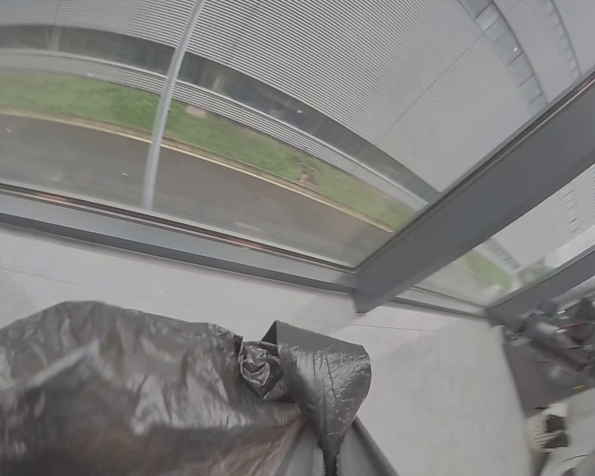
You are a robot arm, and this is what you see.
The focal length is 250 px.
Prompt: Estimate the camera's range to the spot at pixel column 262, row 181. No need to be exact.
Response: 61 cm

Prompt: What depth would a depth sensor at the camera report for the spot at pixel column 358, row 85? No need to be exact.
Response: 45 cm

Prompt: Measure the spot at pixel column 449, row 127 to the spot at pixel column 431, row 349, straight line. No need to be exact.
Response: 95 cm

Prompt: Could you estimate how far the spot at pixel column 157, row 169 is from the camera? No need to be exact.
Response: 54 cm

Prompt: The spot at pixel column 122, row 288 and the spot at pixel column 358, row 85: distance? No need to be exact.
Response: 68 cm

